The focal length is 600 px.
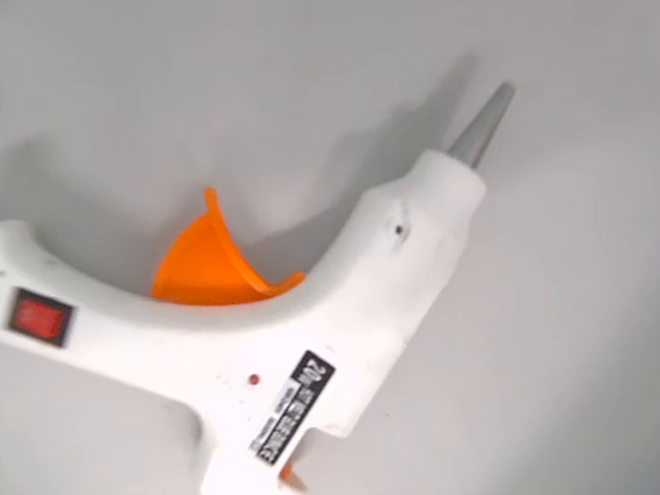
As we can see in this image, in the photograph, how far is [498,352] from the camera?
0.186m

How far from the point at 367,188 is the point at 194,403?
7.3 centimetres

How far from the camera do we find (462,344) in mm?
184

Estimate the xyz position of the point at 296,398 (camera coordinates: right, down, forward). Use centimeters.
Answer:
(-0.9, 3.6, 15.2)

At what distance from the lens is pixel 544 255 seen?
0.188 meters

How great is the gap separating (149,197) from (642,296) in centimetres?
14.4

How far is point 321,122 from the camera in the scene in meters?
0.173

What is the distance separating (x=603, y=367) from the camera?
19.2cm

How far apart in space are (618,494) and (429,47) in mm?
133

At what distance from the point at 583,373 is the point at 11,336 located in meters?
0.162

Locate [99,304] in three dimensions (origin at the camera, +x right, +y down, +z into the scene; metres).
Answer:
(-0.057, 0.013, 0.139)

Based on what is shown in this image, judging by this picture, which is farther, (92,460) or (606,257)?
(606,257)

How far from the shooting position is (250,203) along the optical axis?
169mm

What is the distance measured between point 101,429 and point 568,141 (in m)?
0.151

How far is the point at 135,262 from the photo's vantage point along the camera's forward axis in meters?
0.162

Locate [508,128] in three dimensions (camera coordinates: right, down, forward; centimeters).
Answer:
(4.6, -2.8, 18.4)

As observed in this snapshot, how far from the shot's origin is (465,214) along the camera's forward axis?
0.162 m

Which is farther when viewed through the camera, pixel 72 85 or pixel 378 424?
pixel 378 424

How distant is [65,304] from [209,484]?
58 mm

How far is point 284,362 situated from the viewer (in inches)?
5.92
